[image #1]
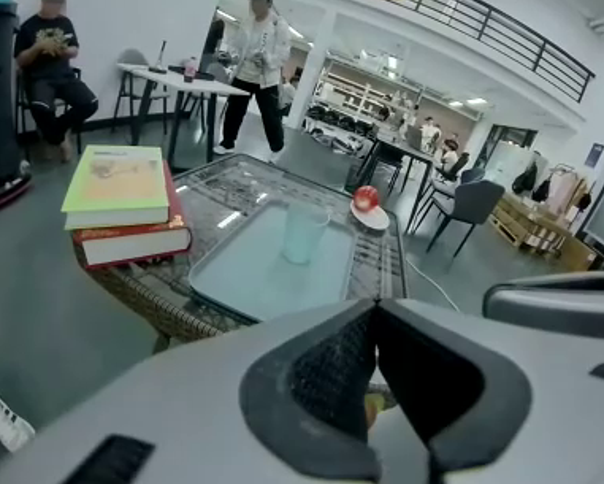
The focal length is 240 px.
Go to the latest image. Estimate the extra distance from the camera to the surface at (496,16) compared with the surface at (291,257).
154 cm.
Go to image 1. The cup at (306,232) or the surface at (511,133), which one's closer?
The cup at (306,232).
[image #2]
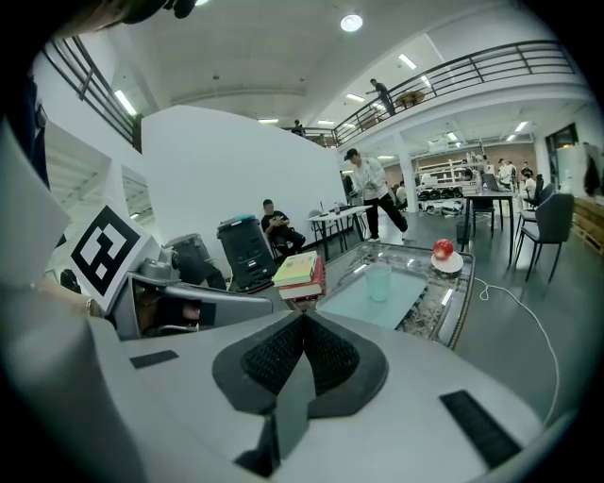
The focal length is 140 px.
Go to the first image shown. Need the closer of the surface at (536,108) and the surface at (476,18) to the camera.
The surface at (476,18).
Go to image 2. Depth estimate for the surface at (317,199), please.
319 cm.
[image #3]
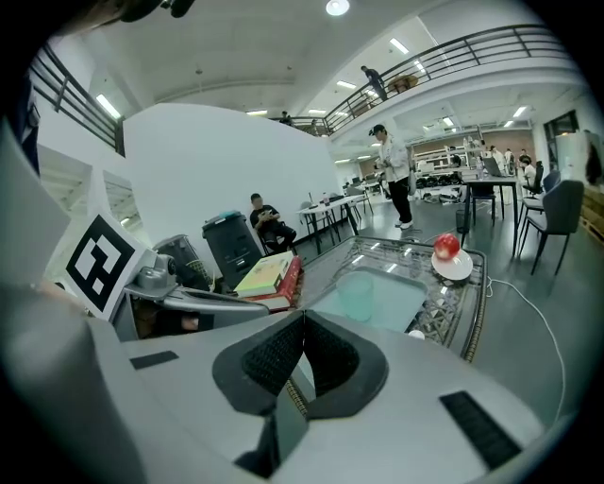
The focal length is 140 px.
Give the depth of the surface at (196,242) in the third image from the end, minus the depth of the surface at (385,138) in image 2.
-279 cm.
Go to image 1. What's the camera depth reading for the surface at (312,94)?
391 cm.
